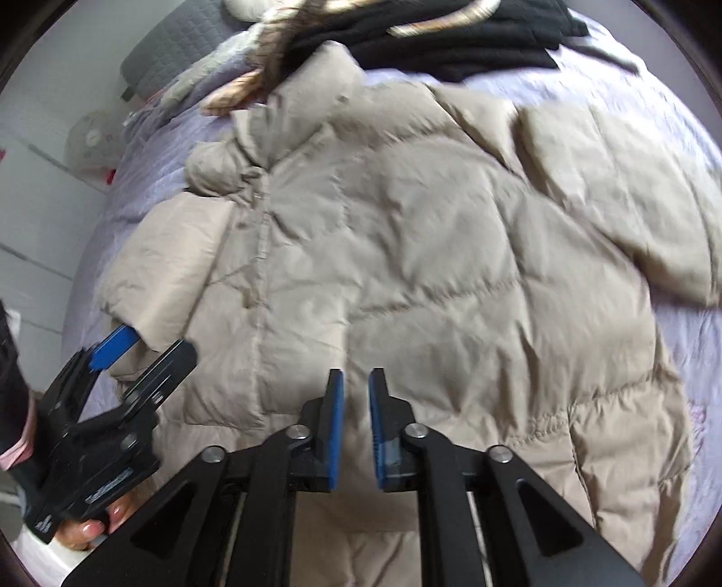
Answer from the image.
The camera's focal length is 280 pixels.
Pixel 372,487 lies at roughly 4.3 in from the camera.
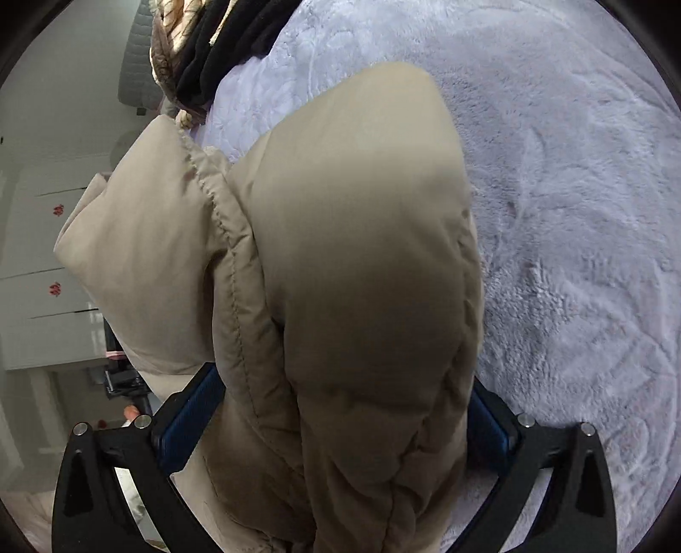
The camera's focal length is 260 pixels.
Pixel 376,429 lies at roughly 2.8 in from the camera.
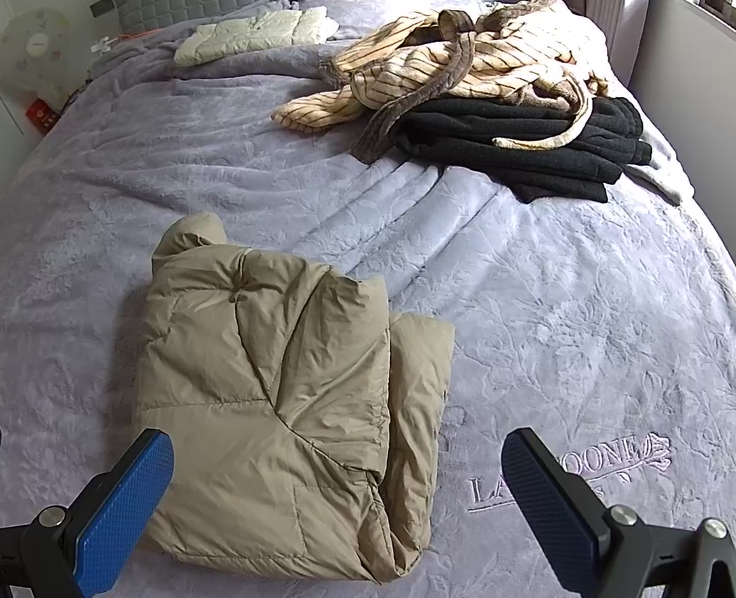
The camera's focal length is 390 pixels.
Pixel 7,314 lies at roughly 19.3 in from the camera.
